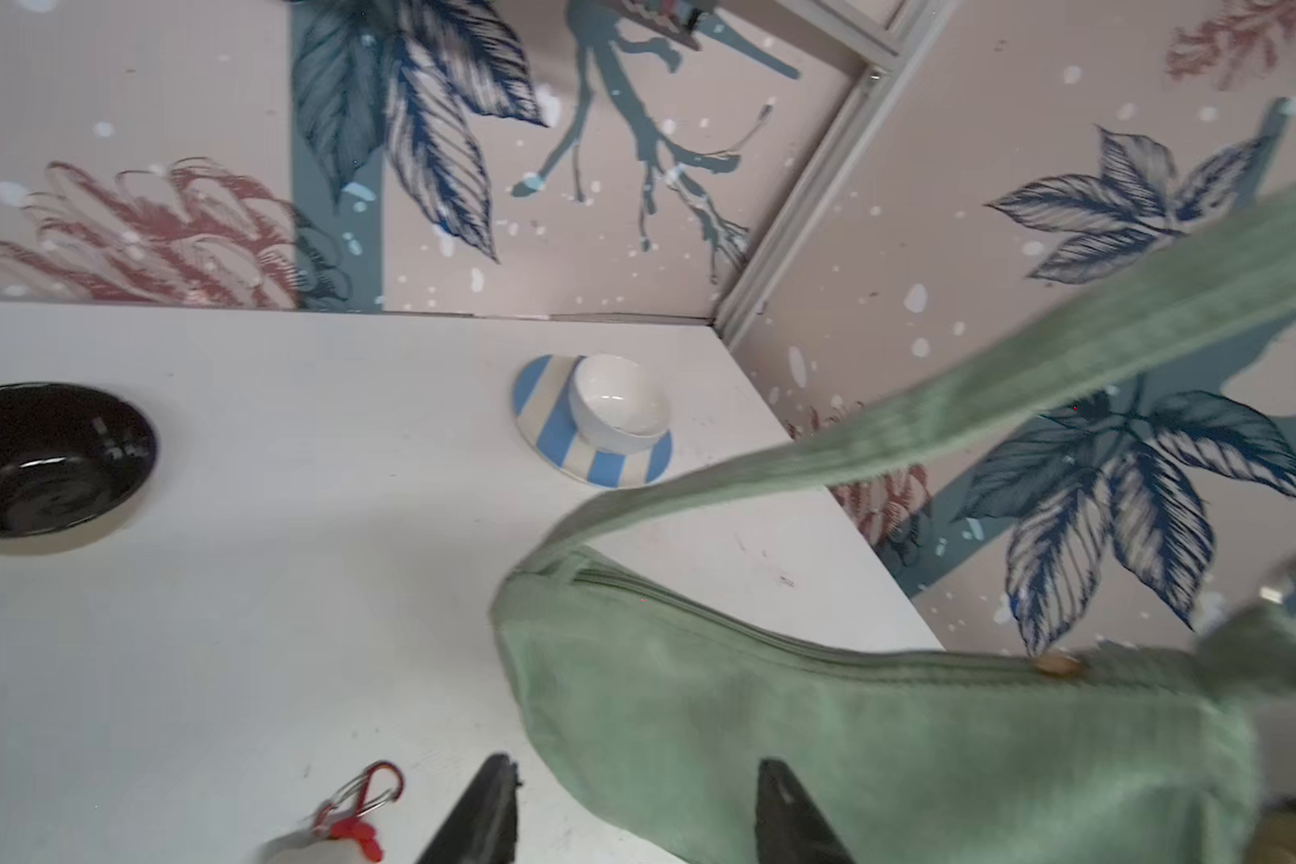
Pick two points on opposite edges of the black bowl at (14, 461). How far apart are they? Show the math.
Physical size ≈ 9.2 cm
Edge pixels: (13, 384), (30, 535)
Apparent size = √((30 - 13)² + (535 - 384)²) = 152 px
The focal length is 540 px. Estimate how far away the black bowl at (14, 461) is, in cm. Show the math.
Distance from the camera = focal length · physical size / apparent size = 540 · 9.2 / 152 = 32.7 cm
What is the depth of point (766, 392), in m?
0.952
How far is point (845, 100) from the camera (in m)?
0.760
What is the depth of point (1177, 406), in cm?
54.7
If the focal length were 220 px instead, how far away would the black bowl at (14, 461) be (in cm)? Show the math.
Distance from the camera = focal length · physical size / apparent size = 220 · 9.2 / 152 = 13.3 cm
